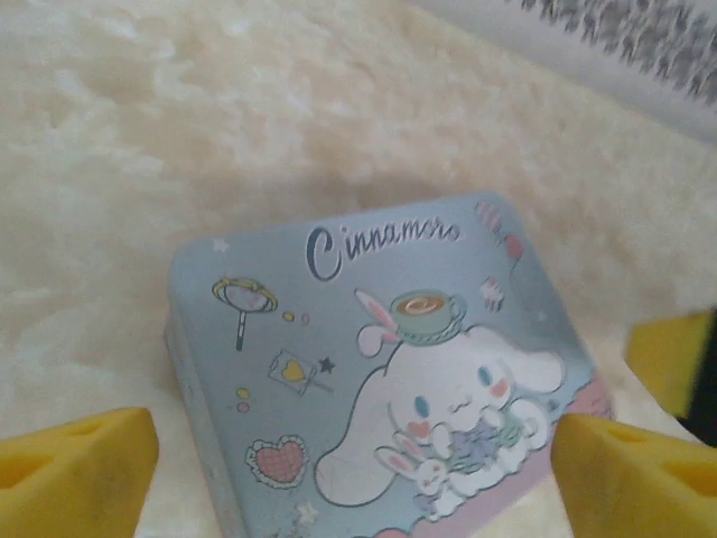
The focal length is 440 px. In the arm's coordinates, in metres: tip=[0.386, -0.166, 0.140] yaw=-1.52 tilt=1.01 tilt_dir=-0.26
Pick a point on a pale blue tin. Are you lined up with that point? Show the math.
Pale blue tin: pixel (370, 336)
Where the gripper would land if lowered vertically: (277, 455)
Error right in the image ≈ 0.032 m
Error up in the image ≈ 0.043 m
Image right, in the arm's axes = (cos(yaw), sin(yaw)) = (cos(-1.52), sin(-1.52)) = (0.051, -0.999)
Image up, in the arm's axes = (-sin(yaw), cos(yaw)) = (0.999, 0.051)
Move = error right * image right + error up * image up = 0.032 * (0.051, -0.999) + 0.043 * (0.999, 0.051) = (0.045, -0.030) m
Goal = tip + move = (0.386, -0.166) + (0.045, -0.030) = (0.431, -0.196) m
Length of the move = sqrt(0.045^2 + (-0.030)^2) = 0.054 m
Lined up (within 0.02 m)? 0.054 >= 0.02, so no
